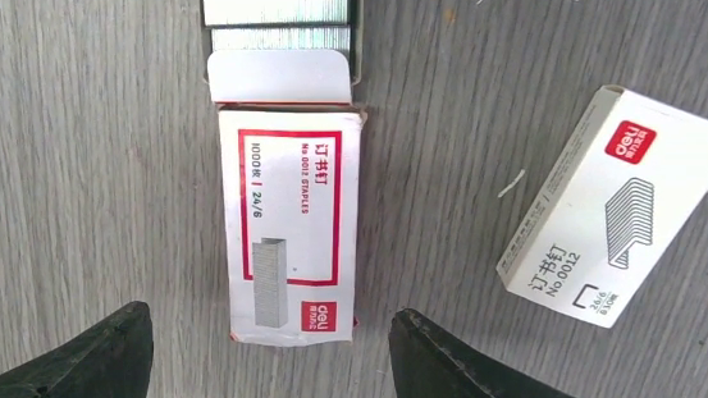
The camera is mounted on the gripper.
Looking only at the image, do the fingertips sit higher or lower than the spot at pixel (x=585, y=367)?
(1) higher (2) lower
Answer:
1
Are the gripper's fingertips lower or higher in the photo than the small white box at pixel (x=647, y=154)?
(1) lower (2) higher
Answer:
1
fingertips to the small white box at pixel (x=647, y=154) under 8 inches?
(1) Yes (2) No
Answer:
1
